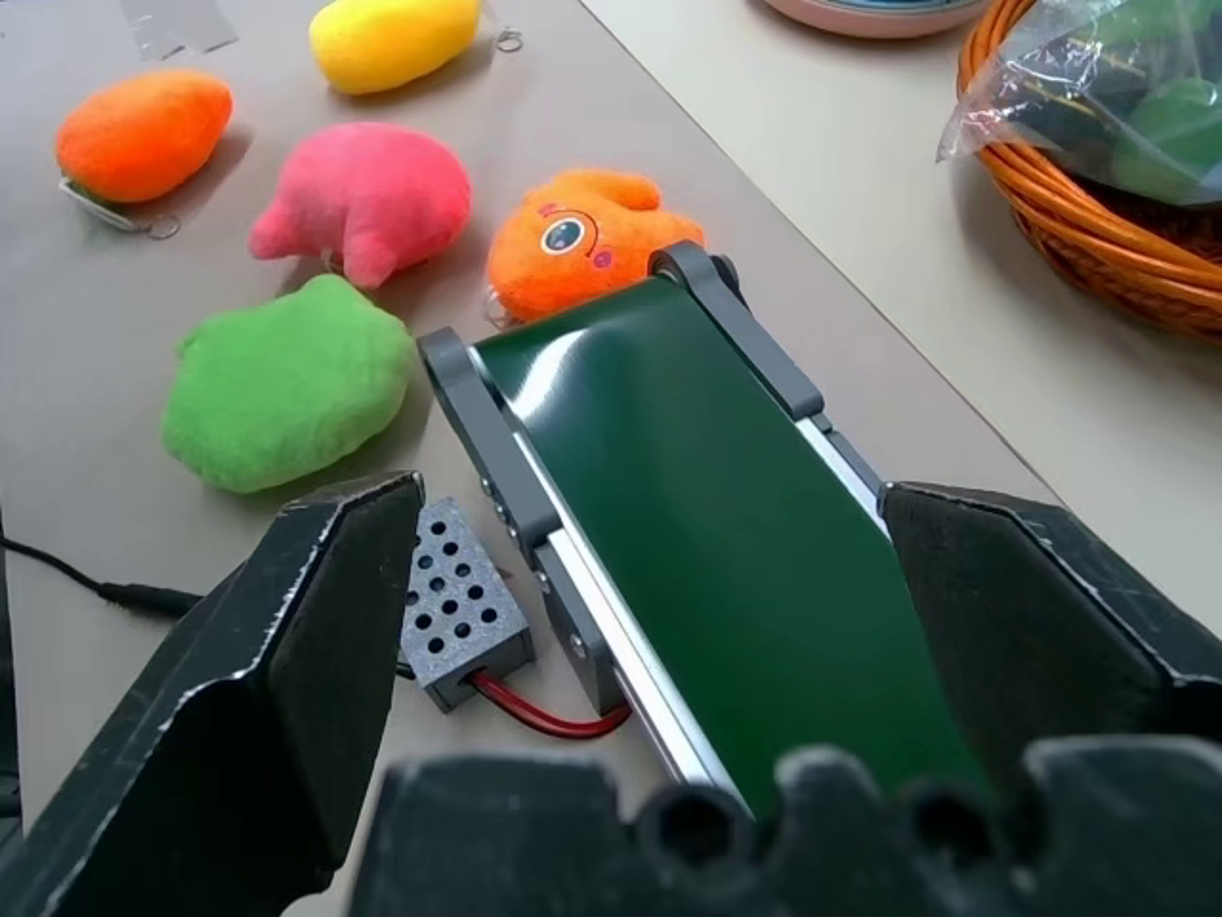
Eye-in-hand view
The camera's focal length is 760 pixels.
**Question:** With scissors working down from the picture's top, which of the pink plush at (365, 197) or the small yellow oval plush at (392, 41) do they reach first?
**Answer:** the small yellow oval plush

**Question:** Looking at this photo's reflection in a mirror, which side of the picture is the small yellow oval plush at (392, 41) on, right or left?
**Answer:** right

